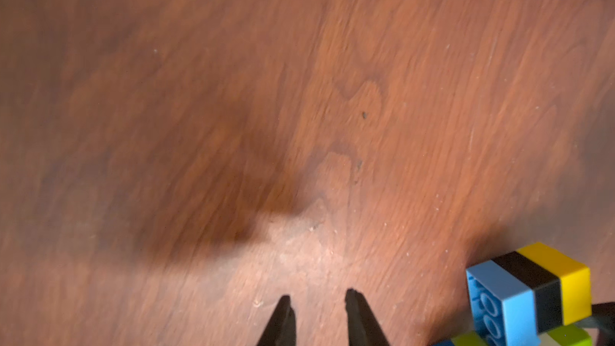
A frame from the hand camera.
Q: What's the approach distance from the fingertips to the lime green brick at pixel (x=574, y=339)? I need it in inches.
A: Approx. 1.0 inches.
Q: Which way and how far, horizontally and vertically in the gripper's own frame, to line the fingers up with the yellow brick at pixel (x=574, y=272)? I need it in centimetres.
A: 14.4 centimetres to the right; 3.6 centimetres down.
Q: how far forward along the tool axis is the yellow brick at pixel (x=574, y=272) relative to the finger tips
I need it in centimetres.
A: Approx. 4.0 centimetres.
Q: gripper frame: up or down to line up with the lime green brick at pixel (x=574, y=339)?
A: Down.
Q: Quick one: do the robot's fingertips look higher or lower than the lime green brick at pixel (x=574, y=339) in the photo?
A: Higher.
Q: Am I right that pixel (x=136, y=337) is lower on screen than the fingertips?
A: Yes.
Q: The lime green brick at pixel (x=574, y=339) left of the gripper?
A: No.
